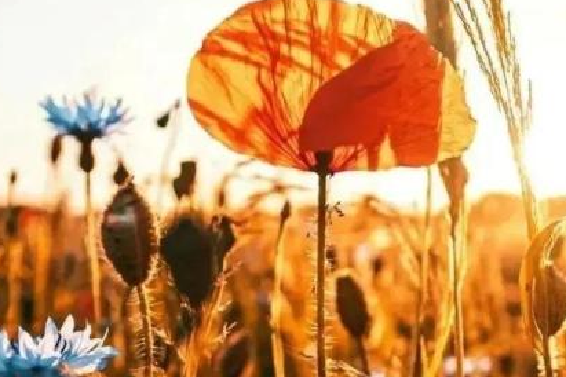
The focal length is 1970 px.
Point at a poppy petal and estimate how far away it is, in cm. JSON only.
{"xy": [278, 69], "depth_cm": 45.6}
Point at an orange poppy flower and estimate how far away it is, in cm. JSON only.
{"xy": [328, 88], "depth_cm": 44.1}
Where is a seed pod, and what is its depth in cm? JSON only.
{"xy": [130, 235], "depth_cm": 46.8}
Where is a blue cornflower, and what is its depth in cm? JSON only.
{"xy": [36, 358], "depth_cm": 45.8}
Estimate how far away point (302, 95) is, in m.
0.454
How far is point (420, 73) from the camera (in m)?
0.441
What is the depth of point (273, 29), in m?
0.456
